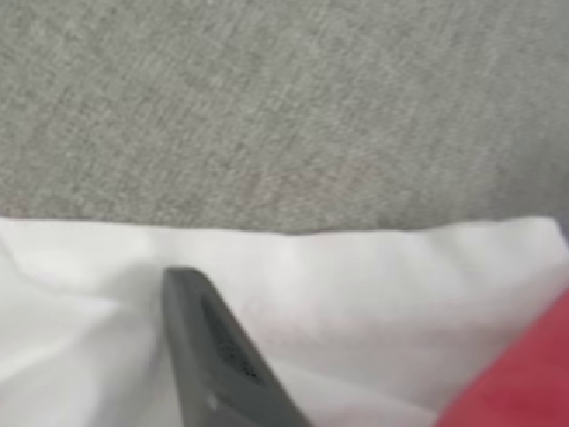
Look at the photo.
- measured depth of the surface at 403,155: 13.6 cm
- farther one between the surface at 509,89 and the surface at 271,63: The surface at 509,89
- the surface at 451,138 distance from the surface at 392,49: 2.0 cm
